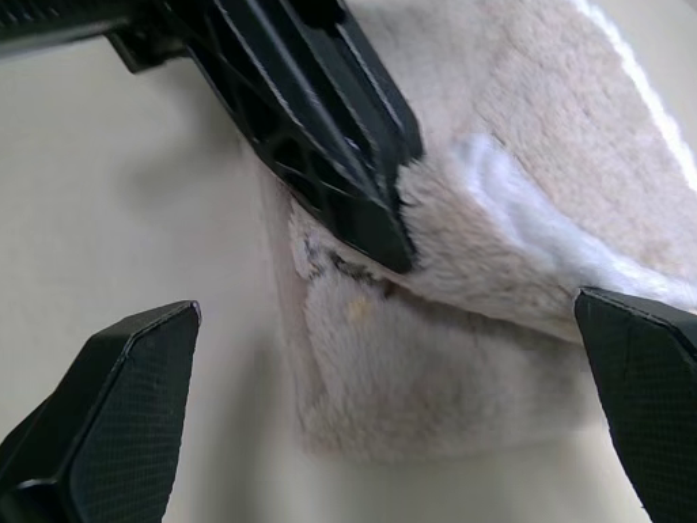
Q1. So is point (169, 348) further from the camera than 4 centimetres, would you say?
A1. Yep.

Q2. Find the depth of the towel at (546, 177). A rough figure will do. Don't use digits.
A2. Twelve centimetres.

Q3. Please report the distance between the lens and point (500, 56). A rough figure will do. Don't use digits.
A3. Fourteen centimetres.

Q4. i need the depth for point (314, 492)
A rough figure will do. Don't use digits.
A4. Thirteen centimetres.

Q5. Find the distance between point (396, 189) and the camera. A rough figure will do. Don't use digits.
A5. Eleven centimetres.

Q6. Looking at this photo, is point (288, 493) farther from the camera than point (449, 21)?
A6. Nope.

Q7. please estimate depth for point (42, 322)
A rough figure will do. Don't use digits.
A7. Thirteen centimetres.

